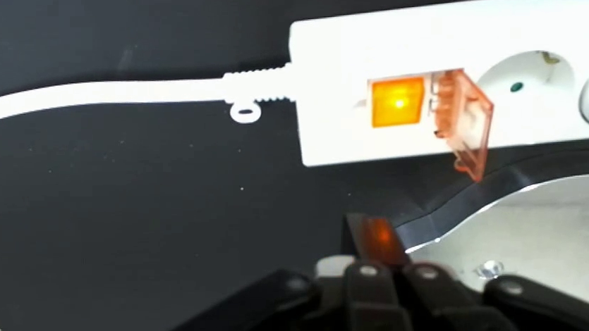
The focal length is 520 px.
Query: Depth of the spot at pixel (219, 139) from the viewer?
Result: ~25.7 centimeters
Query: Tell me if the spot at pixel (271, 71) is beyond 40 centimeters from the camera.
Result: no
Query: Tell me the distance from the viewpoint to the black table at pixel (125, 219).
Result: ~28.7 centimeters
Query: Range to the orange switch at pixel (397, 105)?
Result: ~20.5 centimeters
